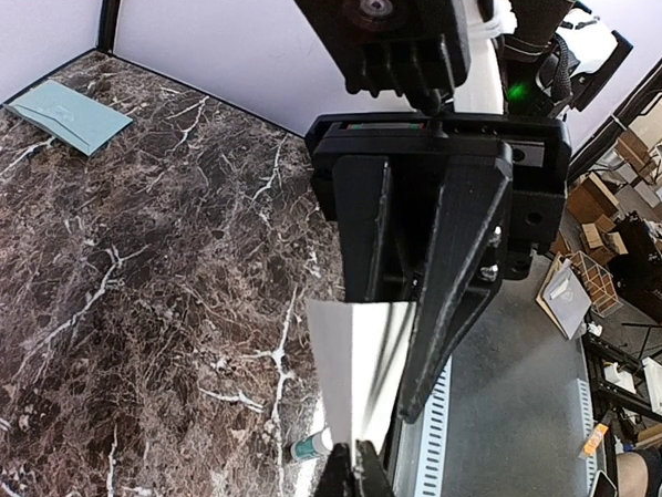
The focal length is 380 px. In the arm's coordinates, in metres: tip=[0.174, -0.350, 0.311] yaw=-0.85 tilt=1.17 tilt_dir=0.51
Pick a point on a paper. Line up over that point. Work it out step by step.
Paper: pixel (358, 339)
Spot straight below the gripper: (217, 496)
Gap right in the image ≈ -0.009 m (measured parallel to the ground, though from here the point appears right of the landing spot)
Gap up in the image ≈ 0.025 m
Image right, in the arm's axes = (cos(yaw), sin(yaw)) = (cos(-0.85), sin(-0.85)) = (0.660, -0.751)
Image up, in the arm's axes = (-sin(yaw), cos(yaw)) = (0.751, 0.660)
Move = gap right * image right + gap up * image up = -0.009 * (0.660, -0.751) + 0.025 * (0.751, 0.660) = (0.013, 0.023) m
New position = tip + move = (0.174, -0.350) + (0.013, 0.023) = (0.187, -0.327) m
Length of the move = sqrt(0.013^2 + 0.023^2) = 0.026 m
Already lined up (within 0.02 m)? 0.026 >= 0.02, so no
